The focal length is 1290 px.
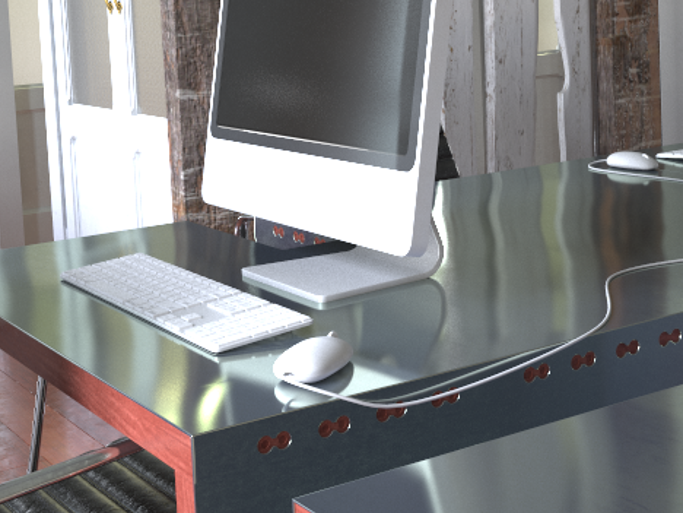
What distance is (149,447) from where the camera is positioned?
1.17 meters

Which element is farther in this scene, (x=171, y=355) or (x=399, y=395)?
(x=171, y=355)

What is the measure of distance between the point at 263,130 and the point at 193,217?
1.23m

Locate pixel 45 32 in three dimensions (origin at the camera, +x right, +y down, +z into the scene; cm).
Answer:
(-96, -72, 413)

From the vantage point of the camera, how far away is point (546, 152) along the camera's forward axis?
5.45 meters

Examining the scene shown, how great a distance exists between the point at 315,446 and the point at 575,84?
2445 mm

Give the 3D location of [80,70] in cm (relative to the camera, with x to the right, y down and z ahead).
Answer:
(-82, -58, 399)

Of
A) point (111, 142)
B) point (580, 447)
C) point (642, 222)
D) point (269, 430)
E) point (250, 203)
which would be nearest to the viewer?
point (580, 447)

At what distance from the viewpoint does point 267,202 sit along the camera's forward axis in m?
1.61

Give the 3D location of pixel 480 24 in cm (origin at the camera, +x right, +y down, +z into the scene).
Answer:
(56, -94, 517)

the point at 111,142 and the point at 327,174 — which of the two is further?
the point at 111,142

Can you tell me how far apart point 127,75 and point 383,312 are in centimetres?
237

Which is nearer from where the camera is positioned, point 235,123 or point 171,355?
point 171,355

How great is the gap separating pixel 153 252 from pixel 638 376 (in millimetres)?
727

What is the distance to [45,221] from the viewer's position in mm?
5131

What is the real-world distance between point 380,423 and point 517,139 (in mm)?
2245

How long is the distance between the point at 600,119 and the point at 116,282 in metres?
2.20

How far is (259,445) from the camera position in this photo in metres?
1.13

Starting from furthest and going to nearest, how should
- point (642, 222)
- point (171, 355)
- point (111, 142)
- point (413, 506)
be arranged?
point (111, 142) → point (642, 222) → point (171, 355) → point (413, 506)

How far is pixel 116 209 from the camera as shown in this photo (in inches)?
153

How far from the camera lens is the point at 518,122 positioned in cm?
335

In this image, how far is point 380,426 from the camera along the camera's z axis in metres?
1.20

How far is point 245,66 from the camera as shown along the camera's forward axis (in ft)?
5.46
